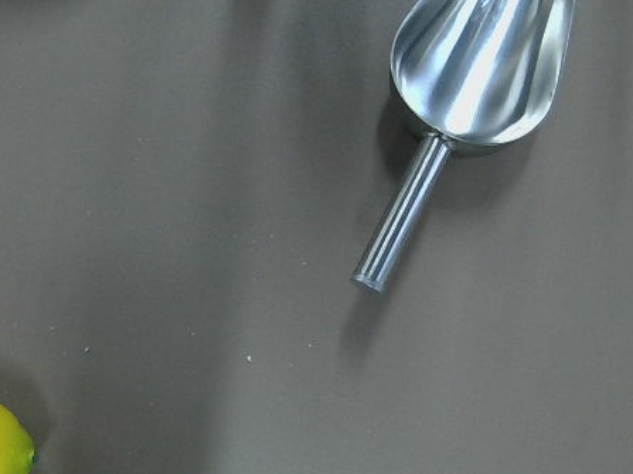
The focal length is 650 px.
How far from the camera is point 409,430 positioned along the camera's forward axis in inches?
15.39

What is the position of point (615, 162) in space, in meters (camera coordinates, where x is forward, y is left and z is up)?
(0.419, -0.187, 0.047)

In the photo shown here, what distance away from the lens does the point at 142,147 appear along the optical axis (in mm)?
407

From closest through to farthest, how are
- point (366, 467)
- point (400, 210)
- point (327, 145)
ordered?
point (400, 210) < point (366, 467) < point (327, 145)

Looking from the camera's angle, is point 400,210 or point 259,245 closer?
point 400,210

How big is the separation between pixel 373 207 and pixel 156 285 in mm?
141

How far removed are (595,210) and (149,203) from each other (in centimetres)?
27.7

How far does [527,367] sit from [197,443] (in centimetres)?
20.5

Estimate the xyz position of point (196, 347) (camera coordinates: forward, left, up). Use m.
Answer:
(0.392, 0.073, -0.067)

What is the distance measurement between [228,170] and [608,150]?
23.8 cm

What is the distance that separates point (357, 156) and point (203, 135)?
97 millimetres

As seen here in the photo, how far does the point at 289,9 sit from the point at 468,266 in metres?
0.198

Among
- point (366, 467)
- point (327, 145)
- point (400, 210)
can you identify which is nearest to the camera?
point (400, 210)

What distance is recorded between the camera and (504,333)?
0.401 metres

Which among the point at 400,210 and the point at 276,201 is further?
the point at 276,201

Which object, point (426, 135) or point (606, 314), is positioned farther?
point (606, 314)

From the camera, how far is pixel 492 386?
0.397m

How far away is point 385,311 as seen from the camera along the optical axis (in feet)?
1.312

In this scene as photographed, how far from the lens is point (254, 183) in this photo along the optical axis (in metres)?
0.407

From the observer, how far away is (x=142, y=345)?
390 millimetres

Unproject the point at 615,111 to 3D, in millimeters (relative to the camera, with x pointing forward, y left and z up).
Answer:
(423, -189, 79)

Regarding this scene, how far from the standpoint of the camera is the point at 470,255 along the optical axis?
0.407 m

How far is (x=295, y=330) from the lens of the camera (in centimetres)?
39.6
